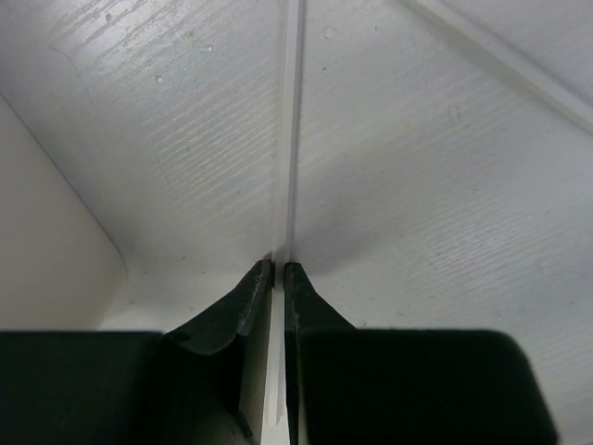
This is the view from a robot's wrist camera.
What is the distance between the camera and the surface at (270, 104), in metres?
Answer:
It's roughly 0.121 m from the lens.
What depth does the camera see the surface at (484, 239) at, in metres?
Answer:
0.146 m or so.
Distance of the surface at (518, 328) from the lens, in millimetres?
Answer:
Close to 168 mm.
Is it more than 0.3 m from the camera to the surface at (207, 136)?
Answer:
no
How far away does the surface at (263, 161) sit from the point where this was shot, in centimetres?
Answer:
Its depth is about 13.0 cm.
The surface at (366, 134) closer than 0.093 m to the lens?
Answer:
no
